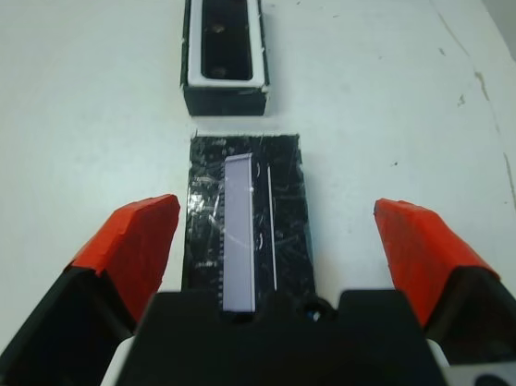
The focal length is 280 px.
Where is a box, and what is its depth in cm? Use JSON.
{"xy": [224, 84], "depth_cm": 16.1}
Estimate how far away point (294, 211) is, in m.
0.139
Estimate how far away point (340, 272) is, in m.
0.150
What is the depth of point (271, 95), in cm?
19.0
